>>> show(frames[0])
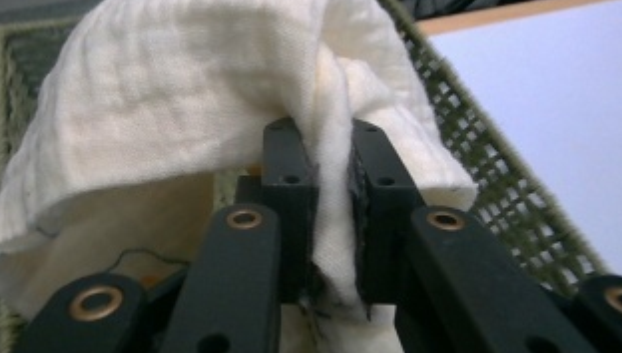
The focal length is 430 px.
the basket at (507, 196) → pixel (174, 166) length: 20.5 cm
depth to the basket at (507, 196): 25.2 cm
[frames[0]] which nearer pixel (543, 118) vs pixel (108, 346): Pixel (108, 346)
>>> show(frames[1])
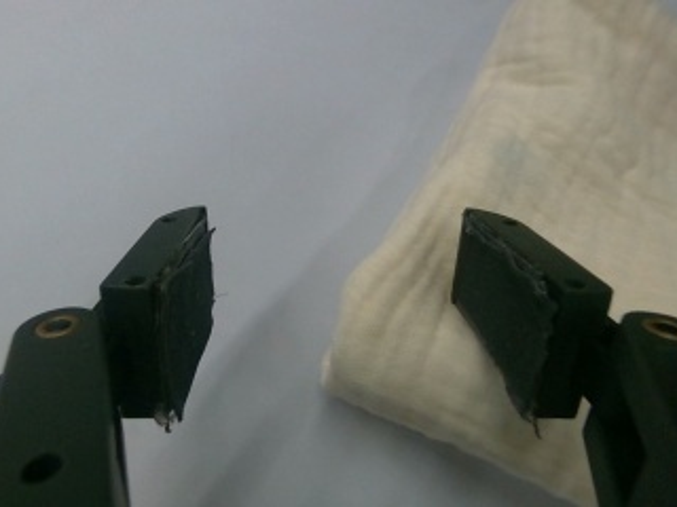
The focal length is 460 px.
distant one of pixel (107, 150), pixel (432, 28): Pixel (432, 28)
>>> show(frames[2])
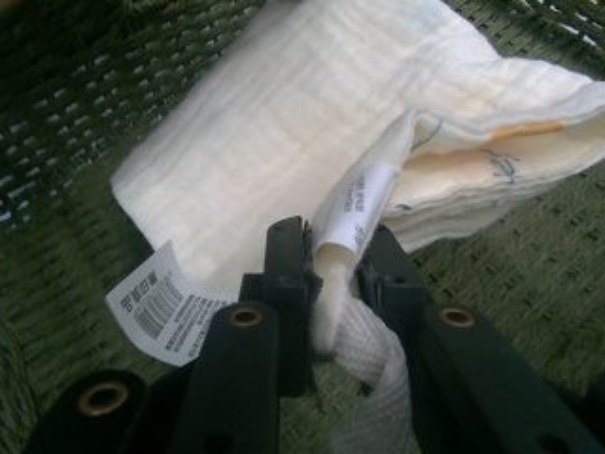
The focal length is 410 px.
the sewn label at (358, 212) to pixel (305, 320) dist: 2.7 cm
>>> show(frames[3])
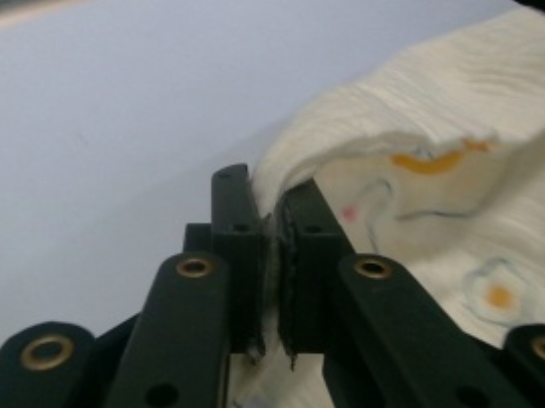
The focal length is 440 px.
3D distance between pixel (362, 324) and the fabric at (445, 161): 13.0 cm
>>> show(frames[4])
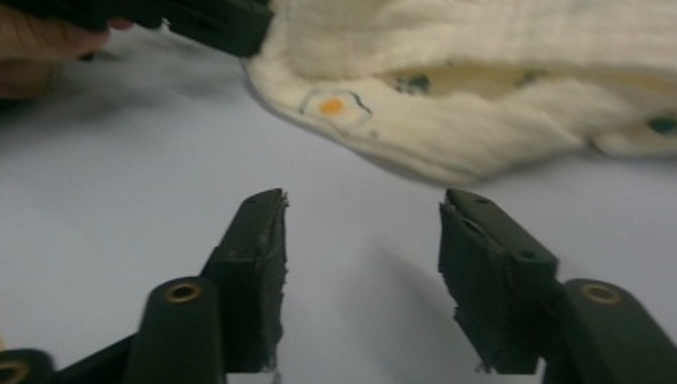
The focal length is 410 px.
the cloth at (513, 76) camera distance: 16.1 cm
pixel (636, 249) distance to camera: 12.1 cm
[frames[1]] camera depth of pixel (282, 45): 18.7 cm
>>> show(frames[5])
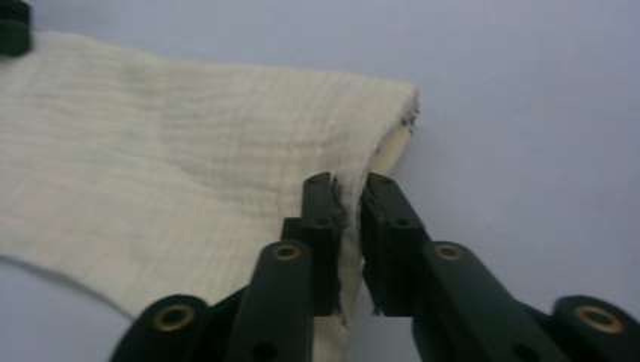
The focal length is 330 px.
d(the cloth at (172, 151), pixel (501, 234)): 16.5 cm
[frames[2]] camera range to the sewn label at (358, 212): 9.3 cm
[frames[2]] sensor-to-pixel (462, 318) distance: 7.3 cm
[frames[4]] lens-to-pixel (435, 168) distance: 14.6 cm
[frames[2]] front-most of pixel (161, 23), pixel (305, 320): Pixel (305, 320)
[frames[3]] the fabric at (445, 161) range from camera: 18.0 cm
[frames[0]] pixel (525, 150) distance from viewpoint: 40.7 cm
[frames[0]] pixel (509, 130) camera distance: 41.7 cm
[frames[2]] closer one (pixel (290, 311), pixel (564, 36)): Pixel (290, 311)
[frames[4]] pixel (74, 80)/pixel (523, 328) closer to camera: Pixel (523, 328)
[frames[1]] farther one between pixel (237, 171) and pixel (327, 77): Pixel (327, 77)
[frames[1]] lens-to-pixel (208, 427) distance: 11.2 cm
